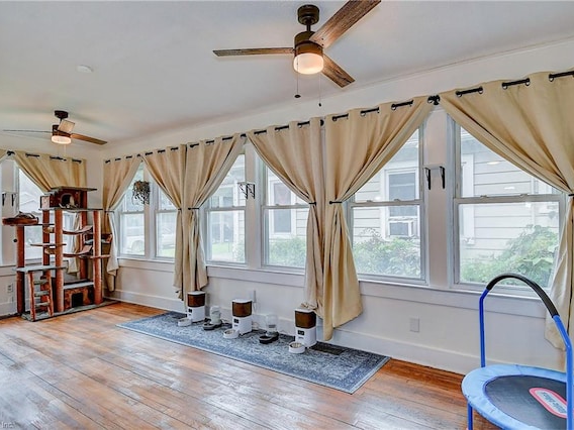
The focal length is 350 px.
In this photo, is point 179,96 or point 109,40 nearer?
point 109,40

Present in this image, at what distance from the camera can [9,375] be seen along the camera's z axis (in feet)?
10.3

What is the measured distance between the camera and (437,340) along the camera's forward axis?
3.08 m

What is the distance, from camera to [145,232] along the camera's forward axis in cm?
571

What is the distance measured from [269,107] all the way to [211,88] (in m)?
0.79

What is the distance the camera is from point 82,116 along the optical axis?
450 centimetres

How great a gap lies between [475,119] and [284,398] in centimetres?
271

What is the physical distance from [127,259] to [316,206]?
12.4 feet

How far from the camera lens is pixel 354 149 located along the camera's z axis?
137 inches

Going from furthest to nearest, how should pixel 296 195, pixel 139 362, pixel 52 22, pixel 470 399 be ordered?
1. pixel 296 195
2. pixel 139 362
3. pixel 52 22
4. pixel 470 399

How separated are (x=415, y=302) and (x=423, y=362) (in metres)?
0.54

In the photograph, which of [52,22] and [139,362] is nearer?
[52,22]

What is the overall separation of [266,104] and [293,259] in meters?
1.85

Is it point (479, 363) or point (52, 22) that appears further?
point (479, 363)

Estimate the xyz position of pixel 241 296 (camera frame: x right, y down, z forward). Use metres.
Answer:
(-0.59, 1.05, 4.54)

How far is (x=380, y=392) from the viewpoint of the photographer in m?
2.70

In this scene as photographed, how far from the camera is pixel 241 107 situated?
4178mm

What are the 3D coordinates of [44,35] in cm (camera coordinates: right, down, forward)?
(-173, -128, 257)

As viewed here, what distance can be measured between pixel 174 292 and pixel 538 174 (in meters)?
4.71

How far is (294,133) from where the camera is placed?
3929 mm

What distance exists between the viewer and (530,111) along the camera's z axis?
104 inches

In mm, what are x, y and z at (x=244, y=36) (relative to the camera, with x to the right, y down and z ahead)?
(-309, -1292, 2548)

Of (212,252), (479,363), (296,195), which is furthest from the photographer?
(212,252)
